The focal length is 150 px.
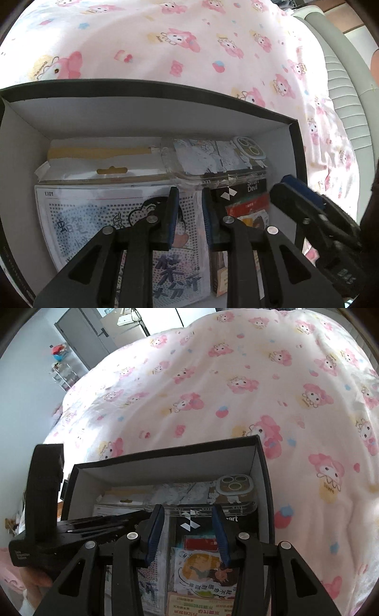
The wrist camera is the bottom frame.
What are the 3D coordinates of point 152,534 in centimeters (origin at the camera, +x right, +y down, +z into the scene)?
(-2.2, 3.9, 8.2)

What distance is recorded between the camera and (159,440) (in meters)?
0.291

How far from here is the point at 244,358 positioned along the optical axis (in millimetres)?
335

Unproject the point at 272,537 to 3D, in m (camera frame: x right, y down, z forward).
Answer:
(0.067, 0.053, 0.093)

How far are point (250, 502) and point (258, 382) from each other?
0.303 m

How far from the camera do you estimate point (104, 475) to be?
0.723 feet

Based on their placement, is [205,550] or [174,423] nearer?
[205,550]

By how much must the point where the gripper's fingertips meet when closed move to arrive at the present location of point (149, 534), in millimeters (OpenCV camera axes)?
(-24, 2, -49)

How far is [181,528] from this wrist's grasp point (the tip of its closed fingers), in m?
0.063

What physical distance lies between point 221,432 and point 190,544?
0.640 feet

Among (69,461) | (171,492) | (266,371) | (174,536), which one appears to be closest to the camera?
(174,536)

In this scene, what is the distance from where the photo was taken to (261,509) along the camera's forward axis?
0.137 meters

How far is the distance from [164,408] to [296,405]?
0.310 metres

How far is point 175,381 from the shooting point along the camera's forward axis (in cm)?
37.9

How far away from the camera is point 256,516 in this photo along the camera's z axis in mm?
159

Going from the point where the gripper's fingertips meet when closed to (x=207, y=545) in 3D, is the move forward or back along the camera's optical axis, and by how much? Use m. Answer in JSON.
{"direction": "forward", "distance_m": 0.030}

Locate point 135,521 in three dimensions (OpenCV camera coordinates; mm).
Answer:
(-57, 56, 145)

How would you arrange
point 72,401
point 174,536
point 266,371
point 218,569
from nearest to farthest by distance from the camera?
point 218,569 → point 174,536 → point 266,371 → point 72,401

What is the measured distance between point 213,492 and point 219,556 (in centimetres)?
8.3

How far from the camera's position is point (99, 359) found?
1599 millimetres

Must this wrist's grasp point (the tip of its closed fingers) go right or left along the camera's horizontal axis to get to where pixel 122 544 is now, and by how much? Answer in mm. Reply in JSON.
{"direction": "left", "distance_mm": 37}

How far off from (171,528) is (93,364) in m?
2.923

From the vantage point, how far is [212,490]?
191 mm

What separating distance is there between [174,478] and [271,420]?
0.206m

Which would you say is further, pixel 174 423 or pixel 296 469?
pixel 174 423

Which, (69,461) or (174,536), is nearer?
(174,536)

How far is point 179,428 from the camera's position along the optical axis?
29.0cm
